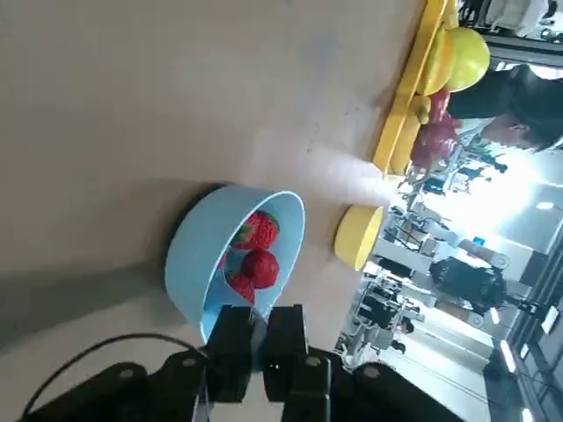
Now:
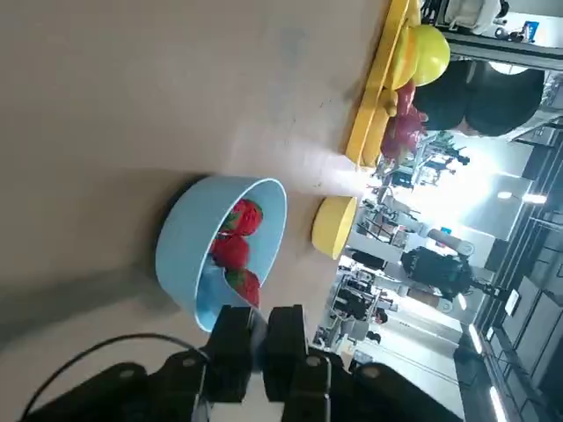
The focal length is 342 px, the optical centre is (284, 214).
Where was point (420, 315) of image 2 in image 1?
[449, 327]
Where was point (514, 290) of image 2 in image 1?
[552, 307]
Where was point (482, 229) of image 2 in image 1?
[519, 240]
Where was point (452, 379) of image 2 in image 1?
[481, 396]
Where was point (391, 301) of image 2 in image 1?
[417, 311]
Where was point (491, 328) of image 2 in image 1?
[525, 345]
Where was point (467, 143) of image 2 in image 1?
[506, 150]
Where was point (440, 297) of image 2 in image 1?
[470, 311]
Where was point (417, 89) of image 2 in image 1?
[452, 95]
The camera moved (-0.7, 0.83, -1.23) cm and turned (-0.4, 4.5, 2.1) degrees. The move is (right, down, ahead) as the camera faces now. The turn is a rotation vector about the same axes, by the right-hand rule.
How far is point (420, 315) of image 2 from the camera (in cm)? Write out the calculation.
Same point in image 1: (449, 327)
Lens distortion: small
Without the rotation = (449, 327) rotated by (0.4, -4.5, -2.1) degrees = (421, 315)
Disparity in x = 421 - 420 = 1 px, too small to triangulate
Depth by eye ≈ 679.4 cm
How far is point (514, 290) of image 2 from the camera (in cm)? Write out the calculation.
Same point in image 1: (552, 307)
Lens distortion: small
Without the rotation = (552, 307) rotated by (0.4, -4.5, -2.1) degrees = (514, 291)
Disparity in y = 291 - 290 = 1 px, too small to triangulate
Depth by eye ≈ 608.9 cm
